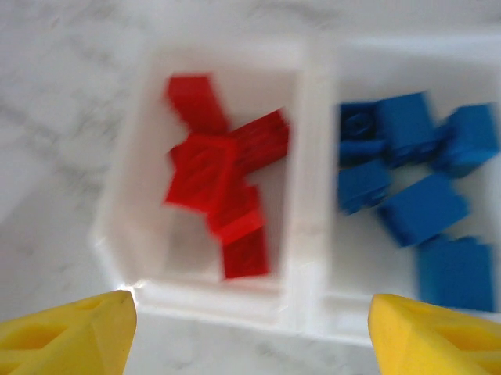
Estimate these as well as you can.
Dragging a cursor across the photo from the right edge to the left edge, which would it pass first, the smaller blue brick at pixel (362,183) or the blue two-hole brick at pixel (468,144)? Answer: the blue two-hole brick
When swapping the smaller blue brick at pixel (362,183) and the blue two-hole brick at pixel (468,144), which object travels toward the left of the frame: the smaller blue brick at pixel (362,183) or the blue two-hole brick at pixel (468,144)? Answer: the blue two-hole brick
